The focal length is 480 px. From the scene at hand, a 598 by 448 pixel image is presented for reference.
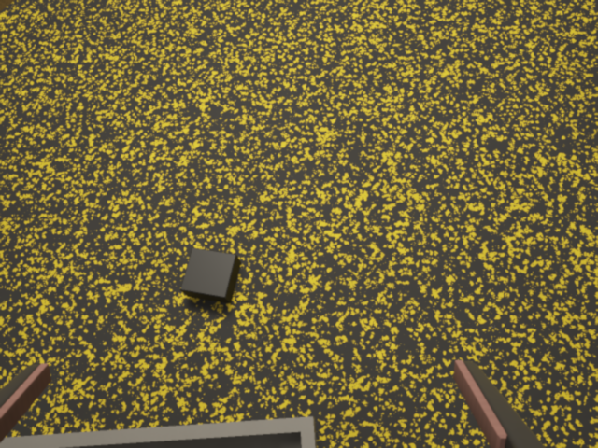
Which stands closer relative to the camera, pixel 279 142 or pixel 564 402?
pixel 564 402

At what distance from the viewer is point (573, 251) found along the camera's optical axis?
31.8cm

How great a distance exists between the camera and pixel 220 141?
0.374 meters

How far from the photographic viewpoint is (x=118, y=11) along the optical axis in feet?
1.432

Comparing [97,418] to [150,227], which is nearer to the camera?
[97,418]

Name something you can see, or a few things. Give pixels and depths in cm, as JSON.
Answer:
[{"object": "block", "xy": [211, 275], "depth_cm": 31.2}]

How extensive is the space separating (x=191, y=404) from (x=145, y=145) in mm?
200

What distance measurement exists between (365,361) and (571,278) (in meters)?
0.146

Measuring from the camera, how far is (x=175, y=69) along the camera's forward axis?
405 mm

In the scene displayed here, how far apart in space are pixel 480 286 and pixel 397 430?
0.351 feet

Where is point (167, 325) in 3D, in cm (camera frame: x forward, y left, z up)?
(32.0, 8.8, -6.8)

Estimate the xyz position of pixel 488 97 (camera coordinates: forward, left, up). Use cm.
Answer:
(37.0, -14.7, 9.8)

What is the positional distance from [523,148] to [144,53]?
12.63 inches

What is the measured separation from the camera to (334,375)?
0.983 ft

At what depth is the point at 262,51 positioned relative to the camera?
0.405m

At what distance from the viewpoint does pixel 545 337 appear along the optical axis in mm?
299

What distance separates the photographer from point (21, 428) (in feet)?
0.990

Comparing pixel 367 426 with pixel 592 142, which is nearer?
pixel 367 426
